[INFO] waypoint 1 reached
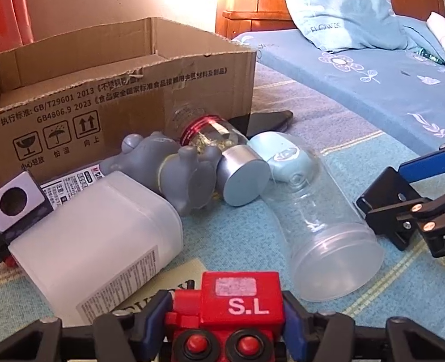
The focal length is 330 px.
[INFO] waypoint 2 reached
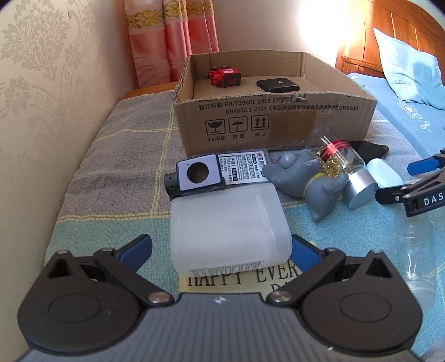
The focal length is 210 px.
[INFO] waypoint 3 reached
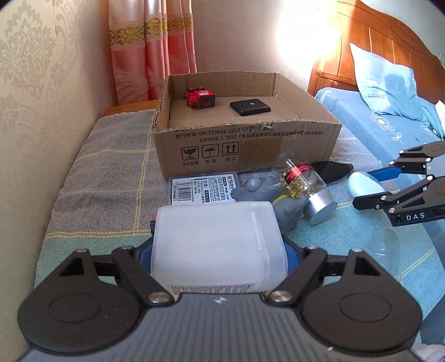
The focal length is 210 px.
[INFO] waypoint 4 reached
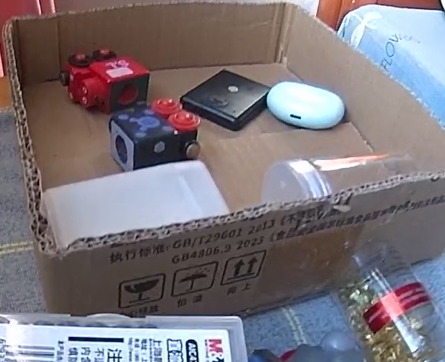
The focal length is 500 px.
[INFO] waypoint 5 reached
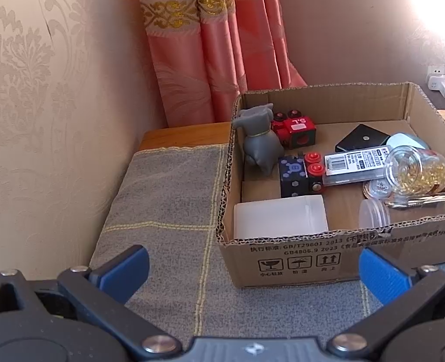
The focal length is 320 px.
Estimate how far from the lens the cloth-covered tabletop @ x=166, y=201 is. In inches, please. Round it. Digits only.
15
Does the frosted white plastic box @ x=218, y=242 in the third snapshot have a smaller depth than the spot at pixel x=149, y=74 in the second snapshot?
Yes
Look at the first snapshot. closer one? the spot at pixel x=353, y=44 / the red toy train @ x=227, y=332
red toy train @ x=227, y=332
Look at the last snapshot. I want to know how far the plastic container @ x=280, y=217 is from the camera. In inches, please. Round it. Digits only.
11
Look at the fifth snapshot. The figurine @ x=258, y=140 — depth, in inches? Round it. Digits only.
14
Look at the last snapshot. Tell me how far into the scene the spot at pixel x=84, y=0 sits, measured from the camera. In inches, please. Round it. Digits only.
14
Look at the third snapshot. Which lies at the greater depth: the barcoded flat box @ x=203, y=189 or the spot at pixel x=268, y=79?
spot at pixel x=268, y=79
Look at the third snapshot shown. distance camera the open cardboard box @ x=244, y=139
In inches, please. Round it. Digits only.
9
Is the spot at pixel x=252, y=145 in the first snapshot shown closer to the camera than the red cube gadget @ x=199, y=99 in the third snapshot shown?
Yes
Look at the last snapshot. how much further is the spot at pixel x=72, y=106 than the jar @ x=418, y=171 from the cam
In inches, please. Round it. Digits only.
3
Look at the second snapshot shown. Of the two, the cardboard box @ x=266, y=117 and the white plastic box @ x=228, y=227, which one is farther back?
cardboard box
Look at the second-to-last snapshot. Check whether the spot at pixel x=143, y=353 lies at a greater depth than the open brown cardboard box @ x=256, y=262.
No
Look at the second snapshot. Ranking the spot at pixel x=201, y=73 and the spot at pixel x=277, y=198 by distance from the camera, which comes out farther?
spot at pixel x=201, y=73
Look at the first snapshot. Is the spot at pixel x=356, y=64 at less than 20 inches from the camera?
No
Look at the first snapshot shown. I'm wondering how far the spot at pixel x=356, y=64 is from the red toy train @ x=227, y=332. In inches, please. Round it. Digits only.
41
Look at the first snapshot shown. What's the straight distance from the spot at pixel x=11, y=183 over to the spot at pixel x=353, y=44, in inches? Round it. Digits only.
48
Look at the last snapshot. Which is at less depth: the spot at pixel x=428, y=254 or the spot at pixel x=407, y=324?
spot at pixel x=407, y=324
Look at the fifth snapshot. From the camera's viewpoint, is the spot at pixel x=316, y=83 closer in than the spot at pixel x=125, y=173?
No
